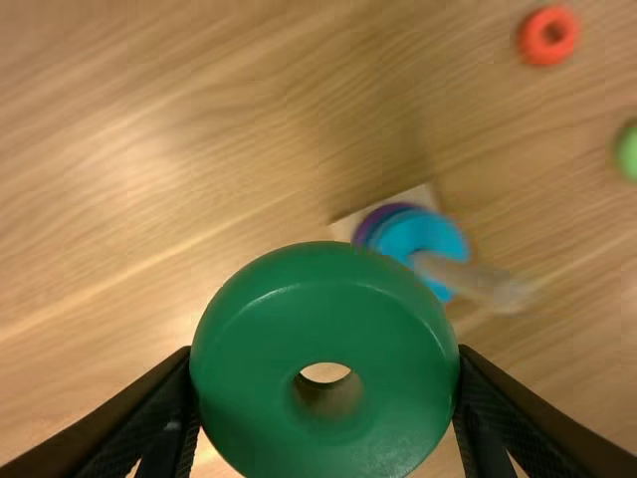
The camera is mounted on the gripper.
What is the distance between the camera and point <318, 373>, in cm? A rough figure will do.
Around 31 cm
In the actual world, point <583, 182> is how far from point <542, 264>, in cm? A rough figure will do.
Around 8 cm
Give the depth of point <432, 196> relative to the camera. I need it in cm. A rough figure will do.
Around 32 cm
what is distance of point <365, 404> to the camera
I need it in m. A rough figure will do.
Around 0.08 m
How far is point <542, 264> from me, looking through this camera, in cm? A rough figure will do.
Around 32 cm
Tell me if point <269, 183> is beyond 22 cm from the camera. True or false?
True
